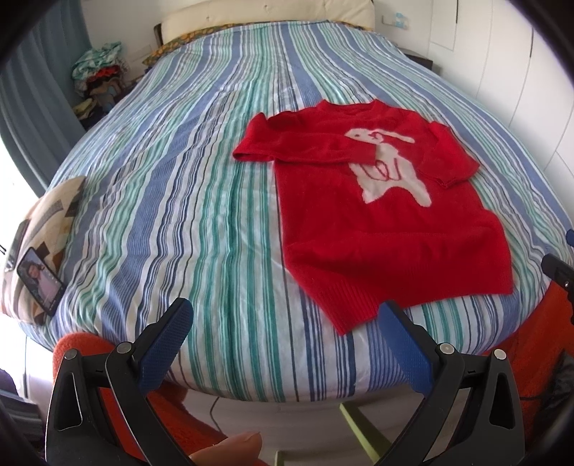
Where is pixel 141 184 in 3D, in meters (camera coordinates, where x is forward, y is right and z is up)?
(0.353, -0.269, 0.101)

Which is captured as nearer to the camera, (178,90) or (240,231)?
(240,231)

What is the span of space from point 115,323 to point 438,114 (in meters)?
0.791

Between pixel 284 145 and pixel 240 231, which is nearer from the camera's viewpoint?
pixel 240 231

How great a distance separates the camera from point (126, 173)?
38.7cm

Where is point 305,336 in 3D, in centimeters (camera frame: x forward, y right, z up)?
(19.1, 2.1, -9.2)

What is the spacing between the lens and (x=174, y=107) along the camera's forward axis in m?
0.563

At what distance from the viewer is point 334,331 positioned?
7.48 inches

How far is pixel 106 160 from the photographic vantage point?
449mm

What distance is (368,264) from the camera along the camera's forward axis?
0.222 m

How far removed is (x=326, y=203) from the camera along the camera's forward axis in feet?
0.912

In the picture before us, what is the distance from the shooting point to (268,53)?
89.6cm

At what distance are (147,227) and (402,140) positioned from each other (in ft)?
1.514

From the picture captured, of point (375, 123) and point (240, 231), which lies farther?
point (375, 123)

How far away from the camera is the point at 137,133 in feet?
1.641

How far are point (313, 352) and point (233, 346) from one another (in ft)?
0.250

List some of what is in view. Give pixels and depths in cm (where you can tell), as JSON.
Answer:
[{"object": "striped bedspread", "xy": [172, 200], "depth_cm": 31.6}, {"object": "phone", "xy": [40, 283]}, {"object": "white rabbit motif", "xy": [387, 169], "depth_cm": 30.5}, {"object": "red sweater", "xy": [387, 215], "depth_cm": 25.9}, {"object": "patterned cushion", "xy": [47, 219]}]

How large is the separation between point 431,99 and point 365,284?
647mm
